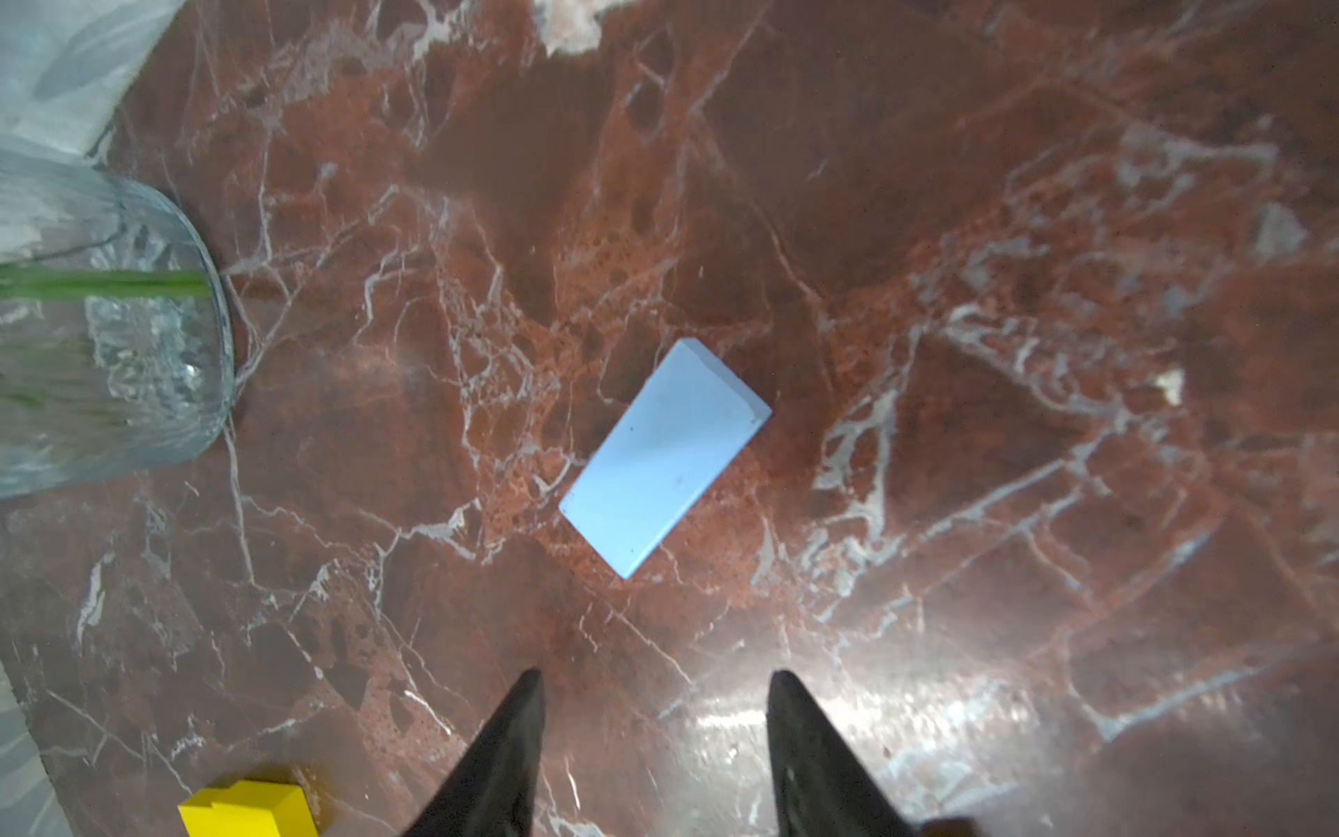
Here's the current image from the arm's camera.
How far into the scene is the light blue block located at (694, 416), counting from the camera?
A) 2.7 inches B) 8.3 inches C) 4.7 inches
-> C
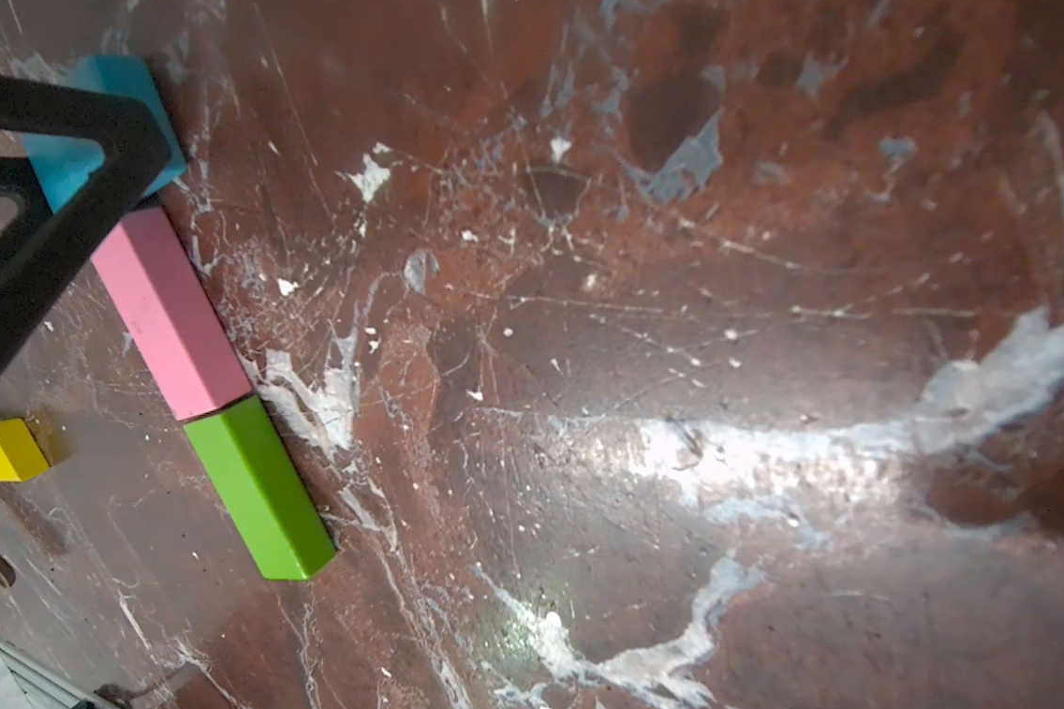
How far into the scene is the pink block located at (141, 261), counting from the camera?
A) 7.5 inches B) 3.8 inches
-> A
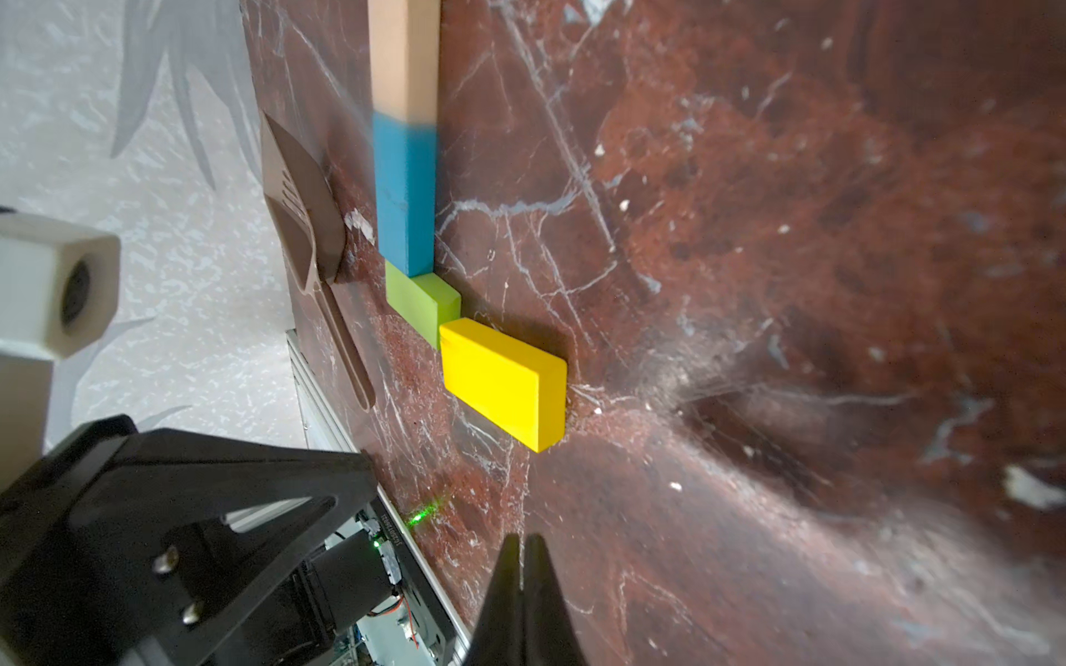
How far into the scene is the small green block located at (423, 299), counting from the camera?
A) 6.7 inches B) 28.9 inches C) 13.9 inches D) 60.3 inches
-> A
